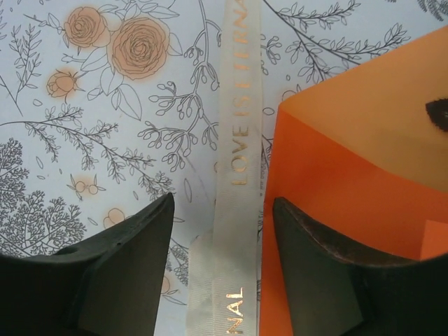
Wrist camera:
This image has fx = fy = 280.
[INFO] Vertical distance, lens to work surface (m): 0.16
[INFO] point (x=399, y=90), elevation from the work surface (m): 0.00
